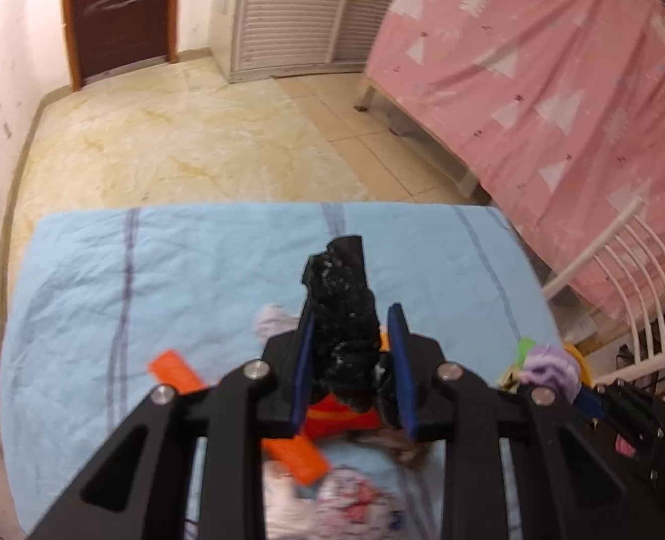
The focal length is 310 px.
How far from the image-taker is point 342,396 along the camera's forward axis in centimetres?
10.7

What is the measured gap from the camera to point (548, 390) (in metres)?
0.06

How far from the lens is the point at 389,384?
10.4cm

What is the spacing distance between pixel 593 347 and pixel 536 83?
1.26 metres

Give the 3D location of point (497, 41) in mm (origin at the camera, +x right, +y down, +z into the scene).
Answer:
(732, -1008, 970)

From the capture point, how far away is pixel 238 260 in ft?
0.87

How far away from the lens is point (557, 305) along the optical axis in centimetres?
127.6

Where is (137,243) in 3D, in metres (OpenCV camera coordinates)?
(-0.180, -0.020, 0.248)

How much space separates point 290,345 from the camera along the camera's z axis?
0.09 m

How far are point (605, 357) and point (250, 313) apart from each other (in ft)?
5.91

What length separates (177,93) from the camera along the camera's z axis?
157.4cm

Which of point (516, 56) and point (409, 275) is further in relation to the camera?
point (516, 56)

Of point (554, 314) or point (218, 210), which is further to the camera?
point (554, 314)

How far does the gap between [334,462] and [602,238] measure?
0.71 meters

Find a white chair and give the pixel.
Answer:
[636, 285]

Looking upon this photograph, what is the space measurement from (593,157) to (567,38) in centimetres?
52.7

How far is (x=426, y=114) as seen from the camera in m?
1.41

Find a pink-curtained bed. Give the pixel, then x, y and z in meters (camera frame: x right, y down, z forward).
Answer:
[575, 87], at (0.991, -0.722, 0.816)

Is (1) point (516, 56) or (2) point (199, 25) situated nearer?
(1) point (516, 56)
